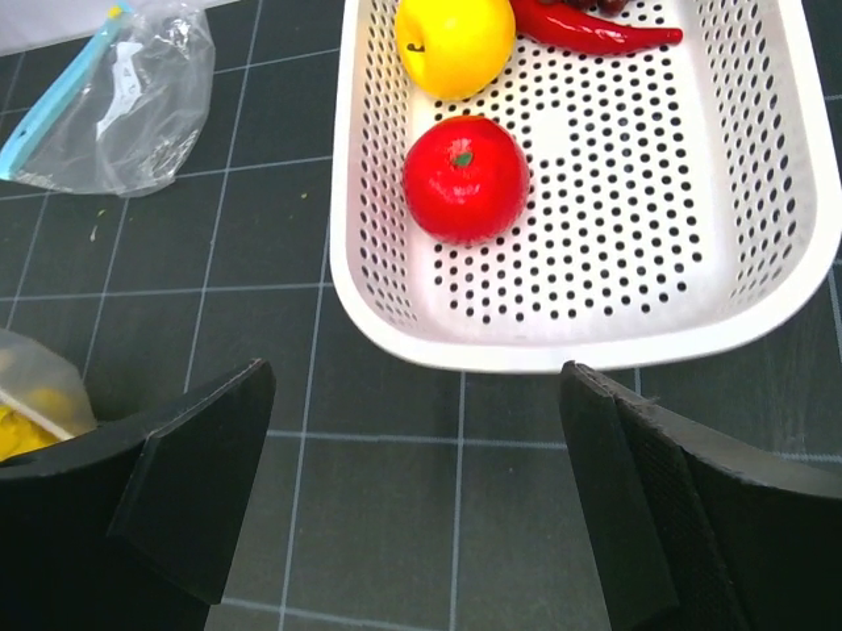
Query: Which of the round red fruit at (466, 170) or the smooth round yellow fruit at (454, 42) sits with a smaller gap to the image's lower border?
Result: the round red fruit
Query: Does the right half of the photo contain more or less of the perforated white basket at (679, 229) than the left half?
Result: more
